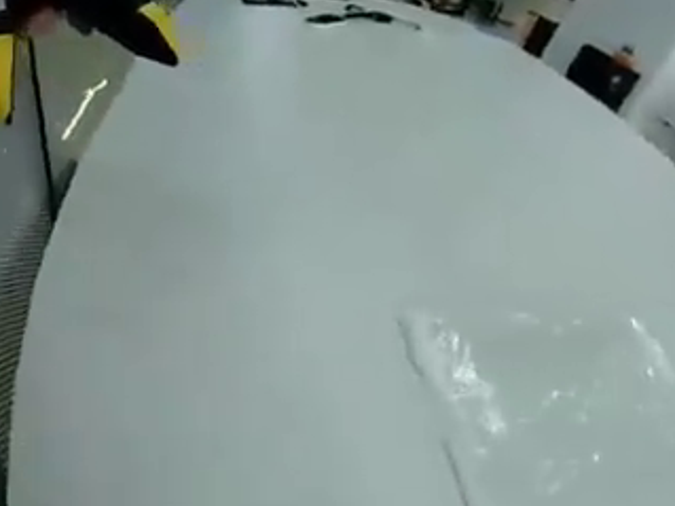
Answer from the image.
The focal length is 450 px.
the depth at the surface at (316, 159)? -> 37.5 cm
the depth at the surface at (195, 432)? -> 17.6 cm
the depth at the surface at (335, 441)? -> 18.4 cm
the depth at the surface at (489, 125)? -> 57.2 cm
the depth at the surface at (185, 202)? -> 29.7 cm
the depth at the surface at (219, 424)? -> 18.1 cm
